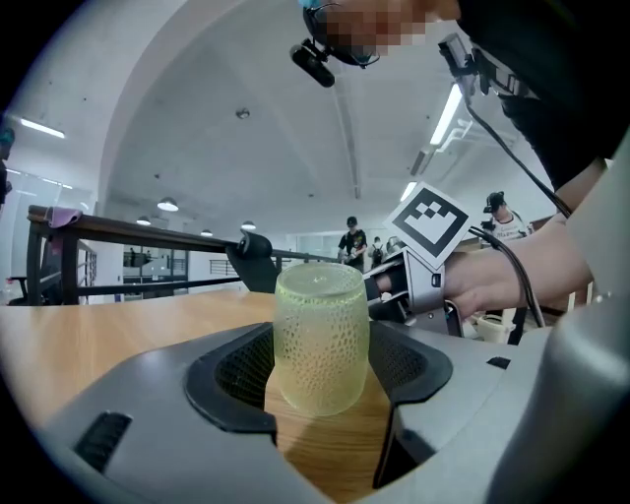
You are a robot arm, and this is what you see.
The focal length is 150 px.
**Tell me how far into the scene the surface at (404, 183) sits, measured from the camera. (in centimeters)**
426 cm.

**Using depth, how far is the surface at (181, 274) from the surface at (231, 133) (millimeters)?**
5013 mm.

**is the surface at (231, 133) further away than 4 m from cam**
No.

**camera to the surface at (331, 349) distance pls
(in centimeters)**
9 cm.

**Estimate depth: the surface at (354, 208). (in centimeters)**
508 cm.

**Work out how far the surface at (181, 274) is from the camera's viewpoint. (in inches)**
169 in.

